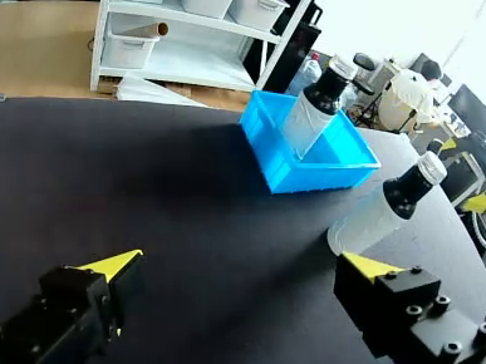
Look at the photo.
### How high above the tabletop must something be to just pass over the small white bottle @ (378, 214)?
18.8 centimeters

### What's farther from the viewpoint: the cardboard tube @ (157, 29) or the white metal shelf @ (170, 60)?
The white metal shelf

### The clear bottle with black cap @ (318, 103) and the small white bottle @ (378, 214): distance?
17.6 centimeters

